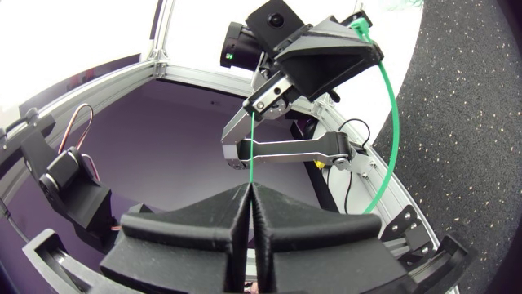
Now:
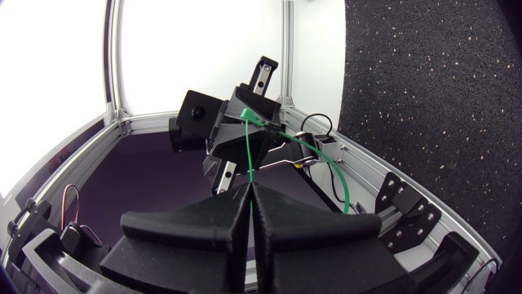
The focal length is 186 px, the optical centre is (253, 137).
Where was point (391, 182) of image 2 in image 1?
[407, 215]
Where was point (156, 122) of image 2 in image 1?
[192, 74]
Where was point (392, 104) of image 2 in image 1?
[434, 141]
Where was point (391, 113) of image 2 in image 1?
[430, 150]
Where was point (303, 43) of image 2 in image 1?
hidden
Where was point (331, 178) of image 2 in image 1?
[347, 189]
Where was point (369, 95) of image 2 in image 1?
[415, 124]
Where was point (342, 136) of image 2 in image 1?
[375, 153]
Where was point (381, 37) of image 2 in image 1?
[444, 75]
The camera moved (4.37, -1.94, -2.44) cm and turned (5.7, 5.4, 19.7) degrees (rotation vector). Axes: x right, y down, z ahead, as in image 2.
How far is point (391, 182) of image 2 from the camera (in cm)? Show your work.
In image 1: (407, 215)
Lens distortion: too large to triangulate
Depth ≈ 29.3 cm
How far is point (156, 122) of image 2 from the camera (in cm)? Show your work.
In image 1: (192, 74)
Lens distortion: too large to triangulate
Depth ≈ 69.7 cm
